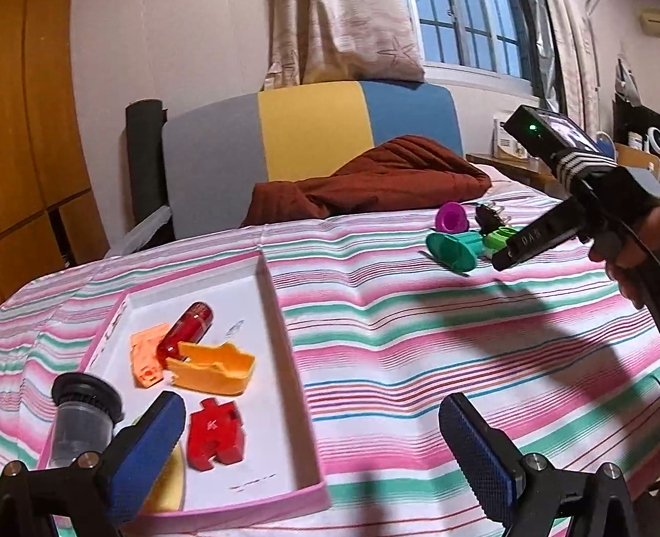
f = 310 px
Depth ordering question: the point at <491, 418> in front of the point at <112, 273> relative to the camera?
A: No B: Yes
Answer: B
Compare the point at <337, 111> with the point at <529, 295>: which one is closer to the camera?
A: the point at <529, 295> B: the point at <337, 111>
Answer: A
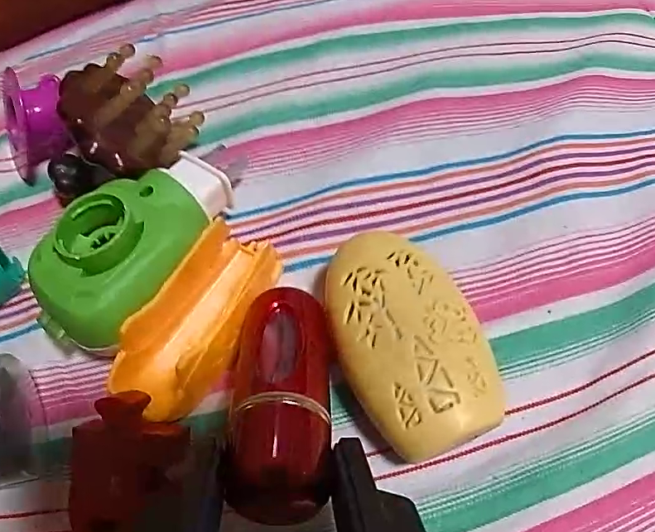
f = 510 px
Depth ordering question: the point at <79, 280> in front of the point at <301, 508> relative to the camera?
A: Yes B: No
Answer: B
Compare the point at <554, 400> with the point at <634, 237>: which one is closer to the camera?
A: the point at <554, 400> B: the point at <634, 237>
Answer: A
